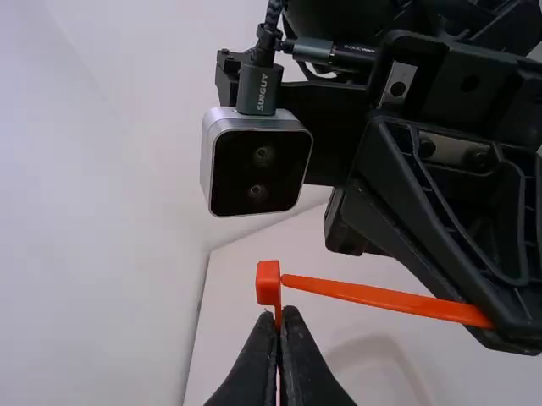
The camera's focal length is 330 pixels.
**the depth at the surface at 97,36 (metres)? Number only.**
0.774

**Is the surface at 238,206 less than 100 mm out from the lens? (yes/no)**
no

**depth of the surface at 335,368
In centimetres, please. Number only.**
50.6

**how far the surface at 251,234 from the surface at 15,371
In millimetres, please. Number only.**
686

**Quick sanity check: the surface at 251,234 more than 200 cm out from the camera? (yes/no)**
no

